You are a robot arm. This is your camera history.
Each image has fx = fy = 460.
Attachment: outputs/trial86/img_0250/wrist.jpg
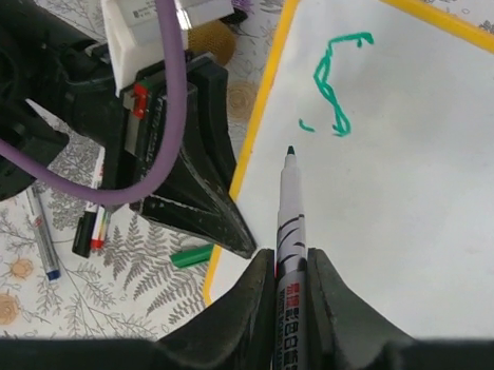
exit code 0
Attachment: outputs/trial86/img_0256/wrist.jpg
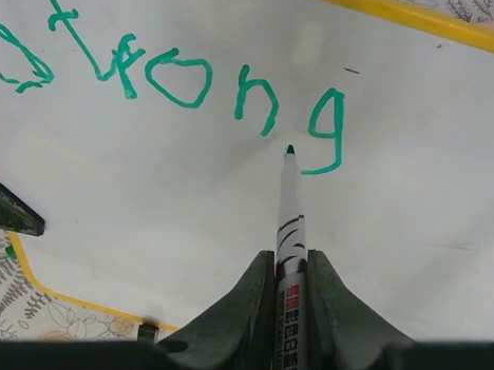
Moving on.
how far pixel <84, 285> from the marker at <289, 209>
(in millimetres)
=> I'd say 232 millimetres.
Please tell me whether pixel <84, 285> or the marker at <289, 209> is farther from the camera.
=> Pixel <84, 285>, it's more distant.
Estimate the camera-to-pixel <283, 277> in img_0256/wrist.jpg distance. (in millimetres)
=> Depth: 129 millimetres.
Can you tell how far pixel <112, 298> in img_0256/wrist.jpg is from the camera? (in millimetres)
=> Depth: 339 millimetres.
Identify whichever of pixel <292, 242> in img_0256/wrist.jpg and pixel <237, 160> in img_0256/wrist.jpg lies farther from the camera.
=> That would be pixel <237, 160> in img_0256/wrist.jpg.
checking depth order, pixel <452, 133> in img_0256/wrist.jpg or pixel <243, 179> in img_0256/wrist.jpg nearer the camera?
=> That would be pixel <452, 133> in img_0256/wrist.jpg.
